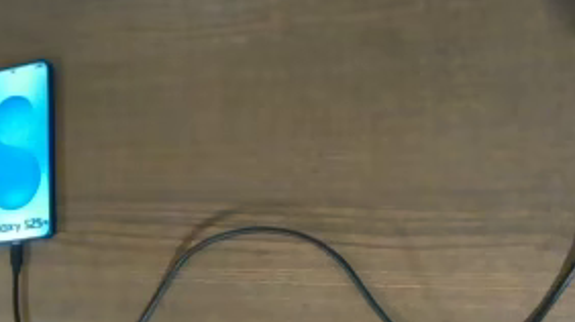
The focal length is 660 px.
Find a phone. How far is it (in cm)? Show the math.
Pixel: (17, 182)
Opposite edges: (17, 66), (17, 241)
Apparent span = 241 - 66 = 175 px
Physical span ≈ 15.8 cm
Distance = focal length * physical span / apparent span = 660 * 15.8 / 175 = 59.6 cm
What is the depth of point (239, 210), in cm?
51.6
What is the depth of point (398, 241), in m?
0.474
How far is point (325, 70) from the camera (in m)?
0.513
